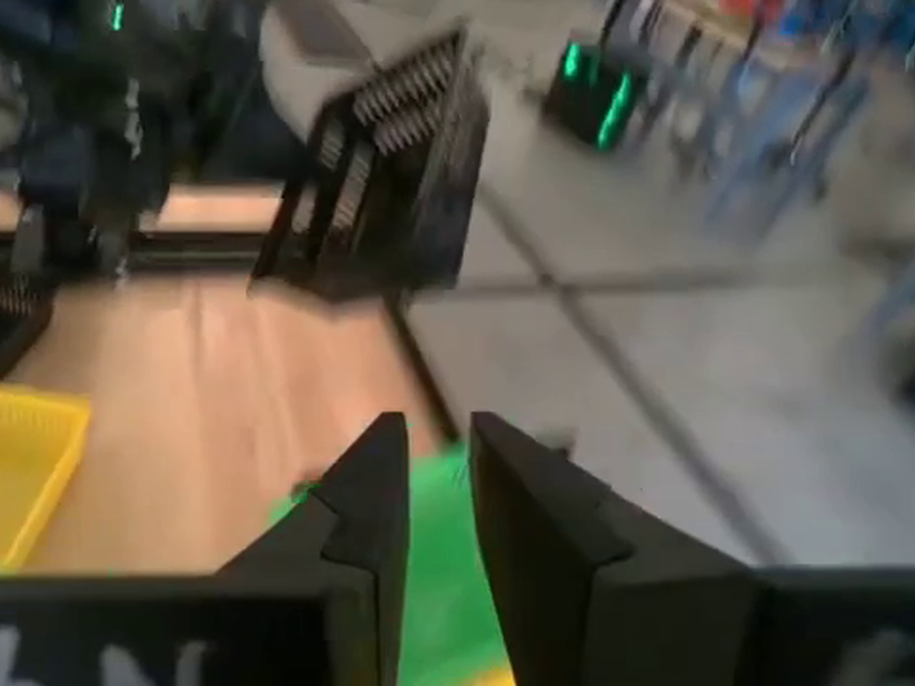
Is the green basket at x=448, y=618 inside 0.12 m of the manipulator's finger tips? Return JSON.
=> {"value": false}
